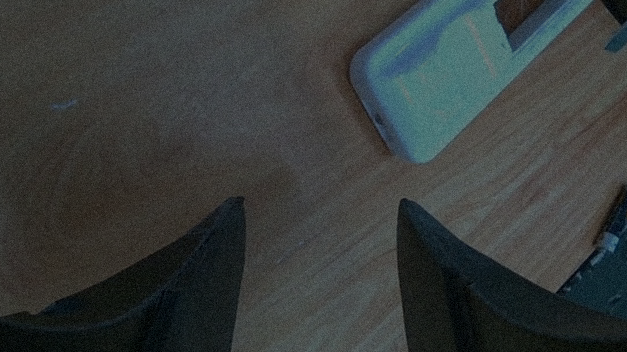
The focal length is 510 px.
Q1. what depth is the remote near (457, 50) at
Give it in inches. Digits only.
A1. 7.2

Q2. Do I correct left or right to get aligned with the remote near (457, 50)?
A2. right

